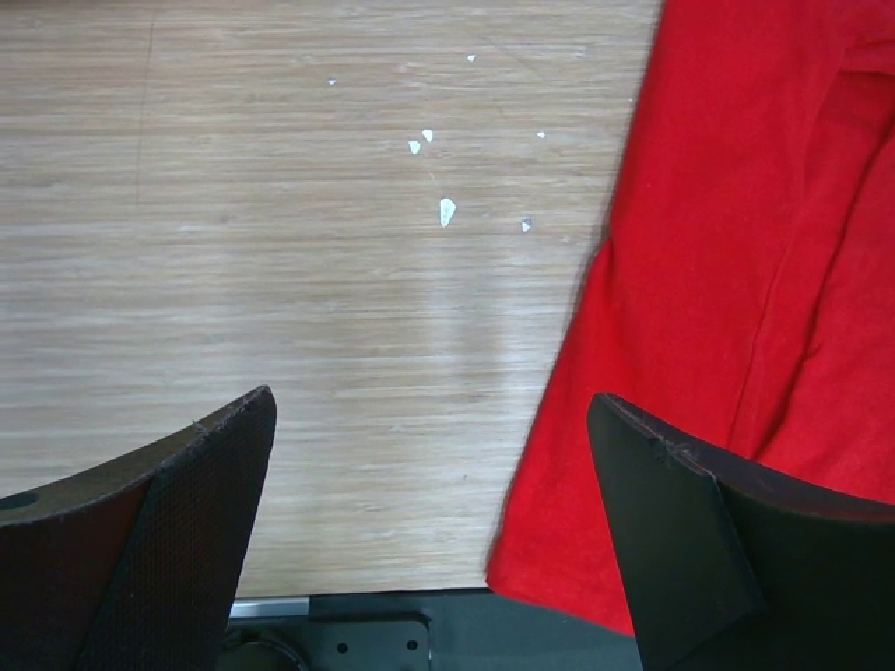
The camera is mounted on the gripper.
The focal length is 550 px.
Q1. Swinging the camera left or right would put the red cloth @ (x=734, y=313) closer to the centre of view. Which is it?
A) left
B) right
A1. B

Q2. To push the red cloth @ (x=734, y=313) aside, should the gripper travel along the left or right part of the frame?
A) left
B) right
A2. B

